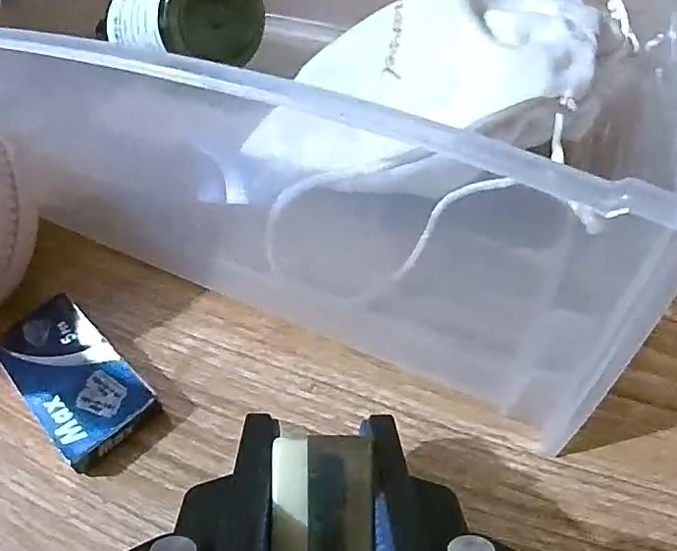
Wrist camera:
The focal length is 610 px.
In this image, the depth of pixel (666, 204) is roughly 3.1 inches.
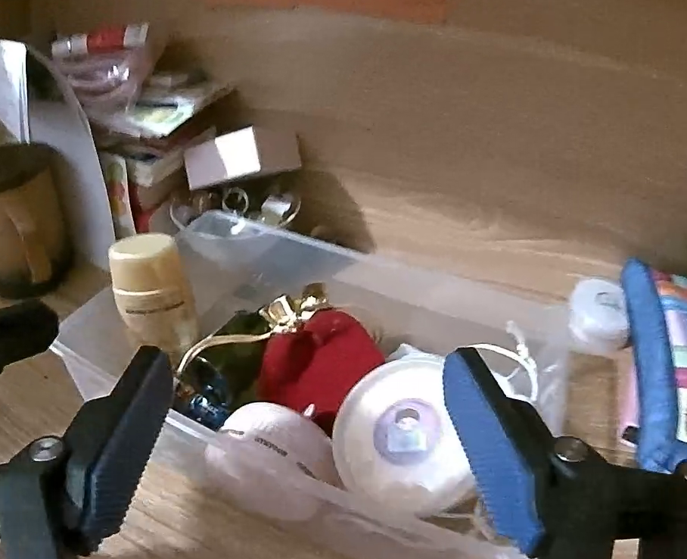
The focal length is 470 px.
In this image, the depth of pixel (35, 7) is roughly 15.4 inches.
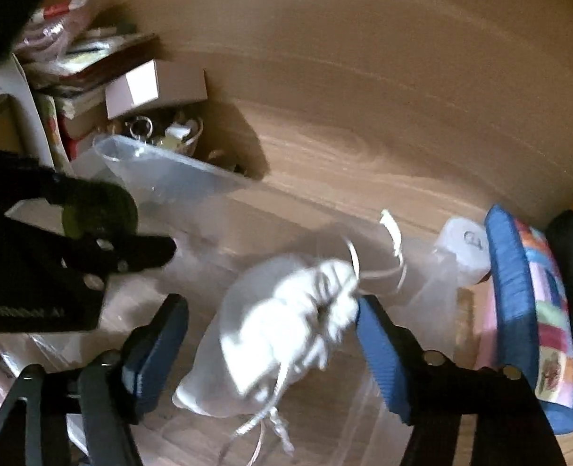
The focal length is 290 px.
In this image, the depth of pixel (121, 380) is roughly 2.6 inches.
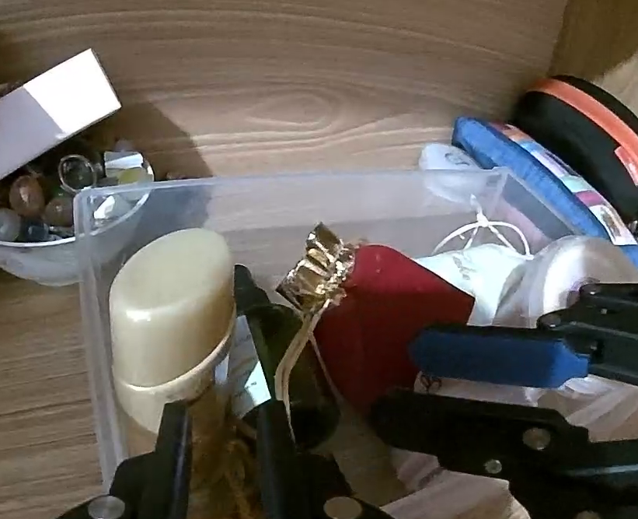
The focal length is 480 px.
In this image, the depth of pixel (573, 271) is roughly 7.3 inches.
